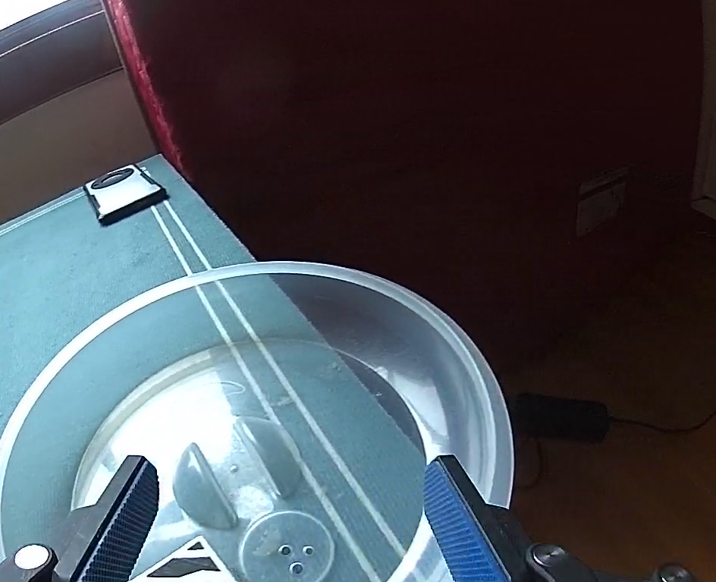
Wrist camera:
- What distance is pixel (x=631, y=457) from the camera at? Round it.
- 85cm from the camera.
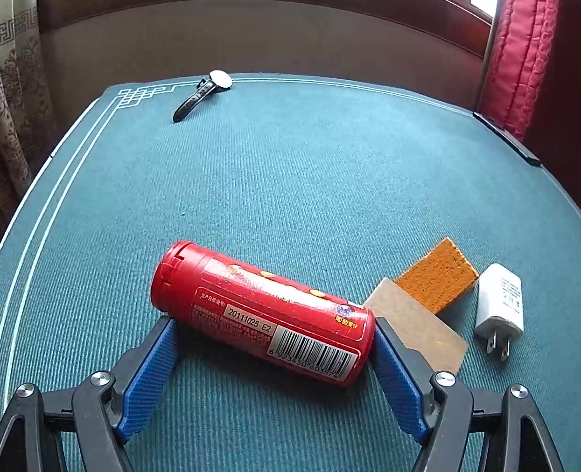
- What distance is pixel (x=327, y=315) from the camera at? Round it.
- 10cm from the camera.
